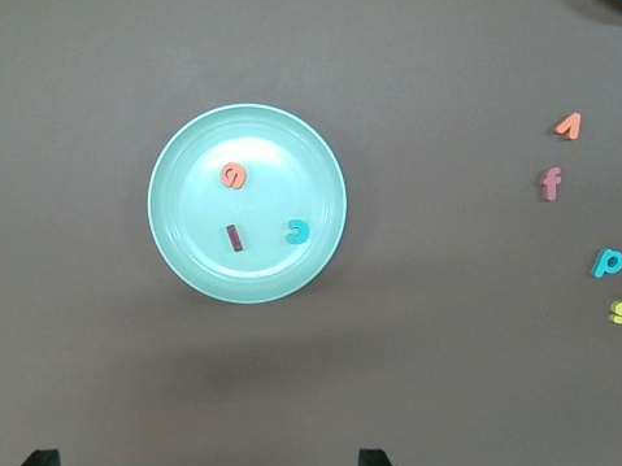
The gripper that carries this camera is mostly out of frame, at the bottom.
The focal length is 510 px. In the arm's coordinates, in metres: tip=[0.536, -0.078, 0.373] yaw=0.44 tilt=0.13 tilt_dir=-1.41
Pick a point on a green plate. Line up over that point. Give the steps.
Green plate: at (248, 244)
Going straight down, the gripper lands at: (245, 255)
Error right in the picture ≈ 0.003 m
Error up in the picture ≈ 0.011 m
Picture right, in the arm's axes = (cos(yaw), sin(yaw)) = (cos(0.44), sin(0.44)) = (0.905, 0.426)
Picture up, in the arm's axes = (-sin(yaw), cos(yaw)) = (-0.426, 0.905)
Move = error right * picture right + error up * picture up = 0.003 * (0.905, 0.426) + 0.011 * (-0.426, 0.905) = (-0.002, 0.011) m
Target = tip + move = (0.536, -0.078) + (-0.002, 0.011) = (0.534, -0.067) m
Distance to move = sqrt((-0.002)^2 + 0.011^2) = 0.011 m
Lined up to begin with (within 0.02 m)? 0.011 < 0.02, so yes
